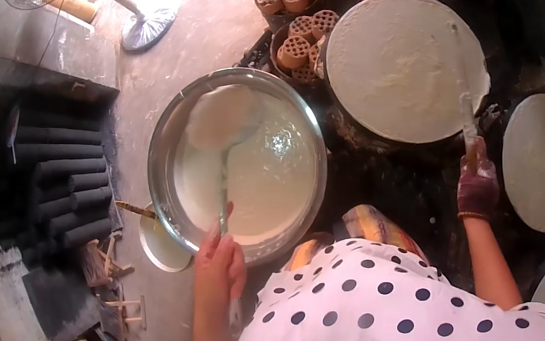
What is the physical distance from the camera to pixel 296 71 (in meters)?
0.997

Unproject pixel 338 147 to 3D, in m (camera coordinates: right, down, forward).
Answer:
(0.325, -0.114, 1.369)

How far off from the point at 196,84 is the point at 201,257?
562 millimetres

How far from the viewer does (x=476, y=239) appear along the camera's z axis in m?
0.384

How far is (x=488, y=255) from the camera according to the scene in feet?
1.174

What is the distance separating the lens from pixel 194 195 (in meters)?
0.935

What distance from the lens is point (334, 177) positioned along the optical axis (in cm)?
137.7

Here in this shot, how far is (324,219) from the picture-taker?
142.6cm

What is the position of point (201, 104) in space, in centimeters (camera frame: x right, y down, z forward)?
(-8.9, -8.0, 33.1)

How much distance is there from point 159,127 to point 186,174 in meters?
0.201

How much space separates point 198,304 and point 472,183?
49.2cm

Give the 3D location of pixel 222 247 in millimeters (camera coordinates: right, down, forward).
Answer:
(-70, 100, 365)

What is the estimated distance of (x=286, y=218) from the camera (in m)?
0.835

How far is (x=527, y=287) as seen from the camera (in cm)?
47.2

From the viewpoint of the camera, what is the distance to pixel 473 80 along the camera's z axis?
0.492m

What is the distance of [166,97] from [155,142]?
890mm

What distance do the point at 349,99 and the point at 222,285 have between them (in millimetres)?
440

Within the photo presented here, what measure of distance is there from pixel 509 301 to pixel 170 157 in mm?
928
